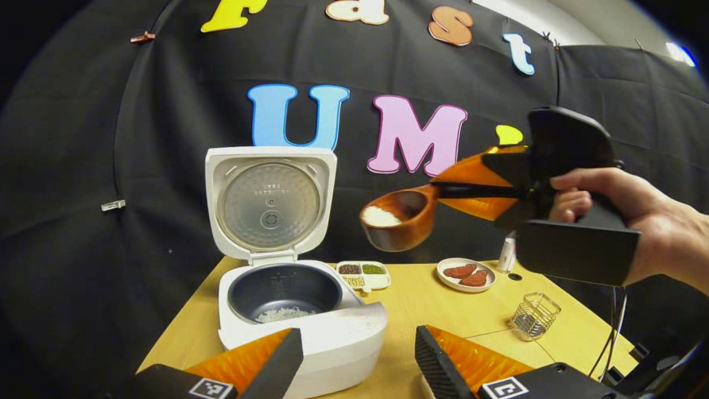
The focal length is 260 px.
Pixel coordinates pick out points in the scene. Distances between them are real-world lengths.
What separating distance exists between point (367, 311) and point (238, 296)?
23.5cm

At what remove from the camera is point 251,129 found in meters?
0.709

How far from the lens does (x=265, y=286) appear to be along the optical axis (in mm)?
459

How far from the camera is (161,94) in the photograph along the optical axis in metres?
0.610

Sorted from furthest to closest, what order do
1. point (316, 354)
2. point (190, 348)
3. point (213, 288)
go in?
point (213, 288) > point (190, 348) > point (316, 354)

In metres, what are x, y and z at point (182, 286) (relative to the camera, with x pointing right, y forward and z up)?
(-0.662, 0.757, -0.365)

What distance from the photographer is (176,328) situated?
38.1 centimetres

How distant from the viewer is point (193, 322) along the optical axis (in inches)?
16.51

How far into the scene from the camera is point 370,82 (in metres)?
0.735

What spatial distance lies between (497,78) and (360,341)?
3.540ft

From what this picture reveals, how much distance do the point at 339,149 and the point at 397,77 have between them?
0.339 m

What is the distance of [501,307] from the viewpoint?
56.3 cm

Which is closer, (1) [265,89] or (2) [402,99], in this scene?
(1) [265,89]

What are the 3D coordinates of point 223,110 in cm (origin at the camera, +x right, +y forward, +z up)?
(-40.6, 67.8, 32.5)

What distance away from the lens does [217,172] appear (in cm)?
36.8

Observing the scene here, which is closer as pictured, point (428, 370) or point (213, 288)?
point (428, 370)

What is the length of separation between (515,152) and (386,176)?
1.997ft

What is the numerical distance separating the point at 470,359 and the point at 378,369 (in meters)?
0.379

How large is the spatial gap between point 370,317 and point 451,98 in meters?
0.822

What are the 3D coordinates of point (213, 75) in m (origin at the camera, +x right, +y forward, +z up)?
(-0.451, 0.639, 0.468)

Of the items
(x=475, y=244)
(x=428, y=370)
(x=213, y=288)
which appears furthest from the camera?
(x=475, y=244)

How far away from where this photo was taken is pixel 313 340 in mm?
246
